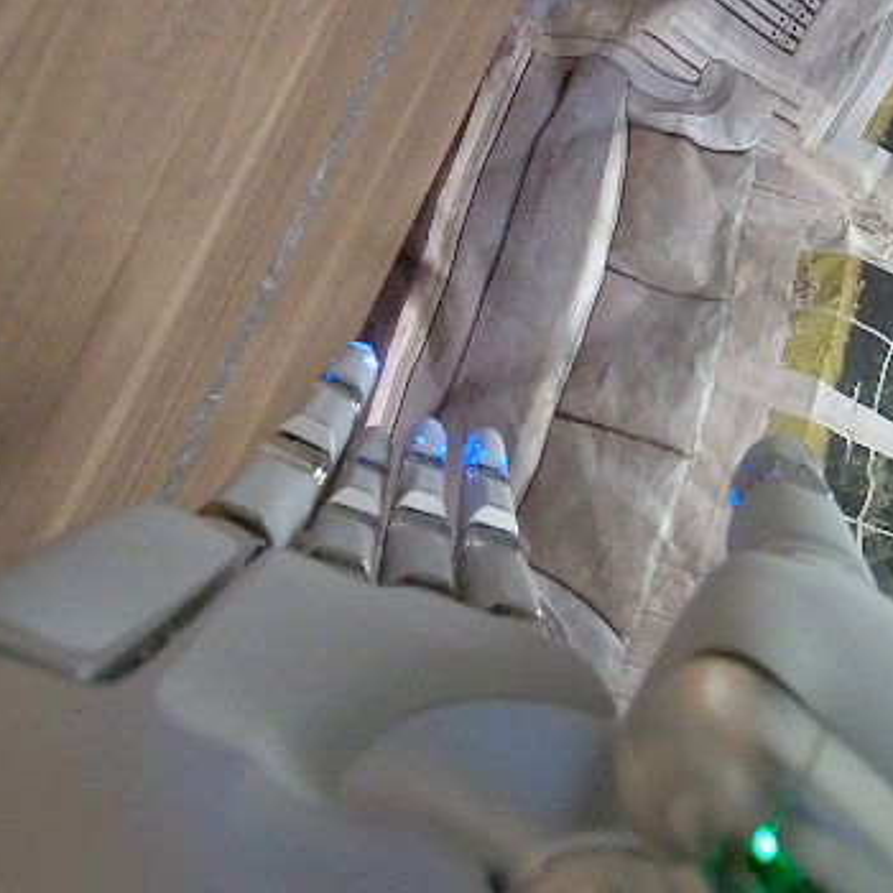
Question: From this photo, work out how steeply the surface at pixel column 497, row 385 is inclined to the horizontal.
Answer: around 71 degrees

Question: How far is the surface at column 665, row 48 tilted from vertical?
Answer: around 26 degrees

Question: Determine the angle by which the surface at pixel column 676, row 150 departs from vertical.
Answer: around 3 degrees

